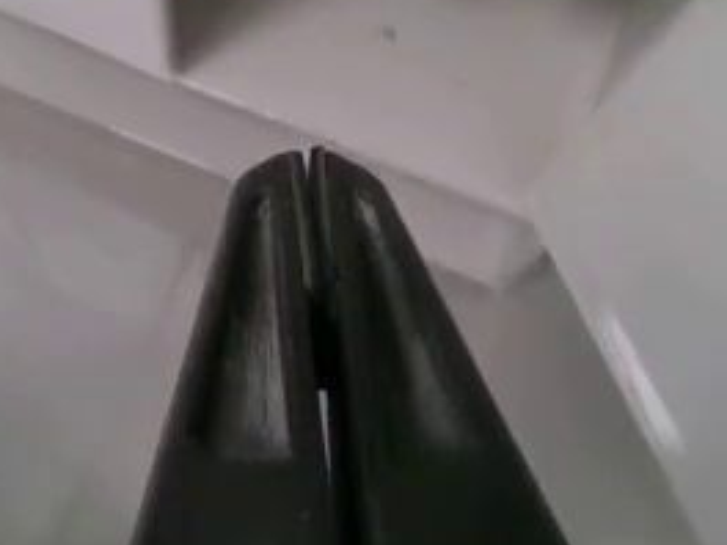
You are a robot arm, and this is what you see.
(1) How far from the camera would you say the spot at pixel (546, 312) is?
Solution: 720 millimetres
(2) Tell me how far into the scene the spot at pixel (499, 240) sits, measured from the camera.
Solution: 719 millimetres
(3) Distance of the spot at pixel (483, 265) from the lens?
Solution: 715 millimetres
